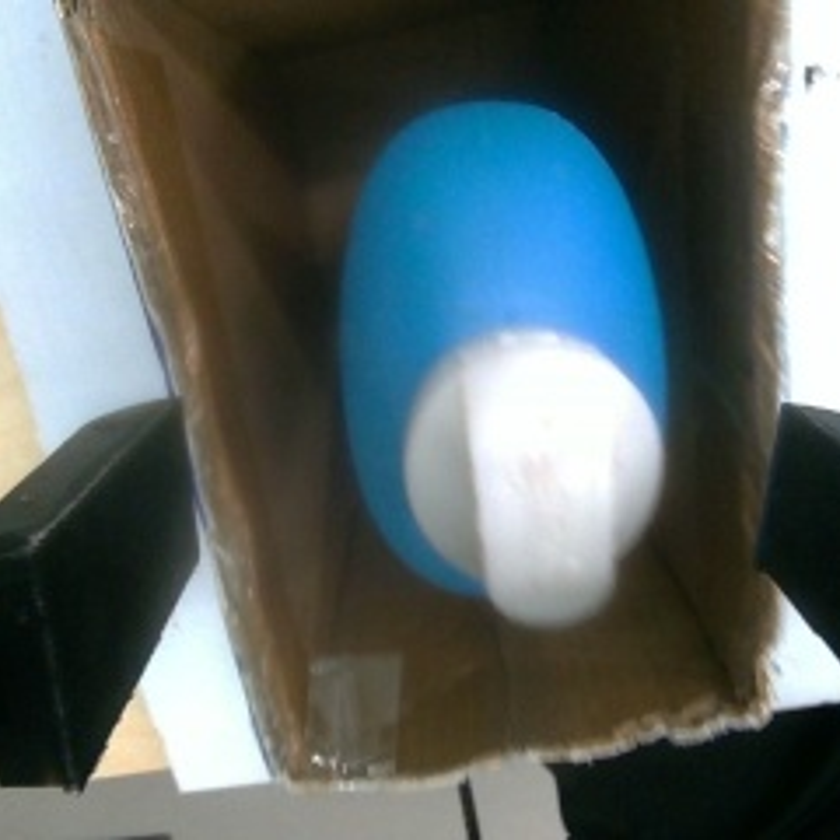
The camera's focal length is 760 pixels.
(1) Would tapping the box at (666, 71) from the left move it closer to the middle of the image?
Solution: No.
(2) Is the pixel column number of the box at (666, 71) lower than that of the image's centre column?
Solution: No.
